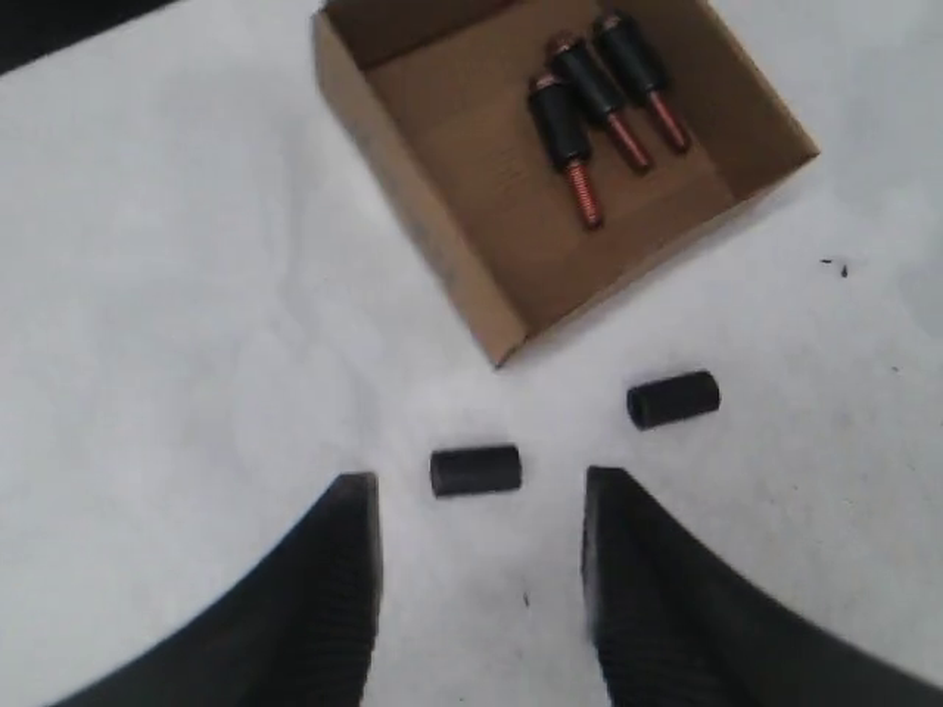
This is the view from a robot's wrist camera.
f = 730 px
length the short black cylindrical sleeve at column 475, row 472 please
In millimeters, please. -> I make the short black cylindrical sleeve at column 475, row 472 about 34 millimeters.
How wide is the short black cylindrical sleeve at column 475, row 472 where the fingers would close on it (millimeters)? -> Probably around 17 millimeters.
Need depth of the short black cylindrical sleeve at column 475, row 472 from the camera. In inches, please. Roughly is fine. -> 10 inches.
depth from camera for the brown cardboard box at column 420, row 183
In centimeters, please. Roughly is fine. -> It's 24 centimeters away.
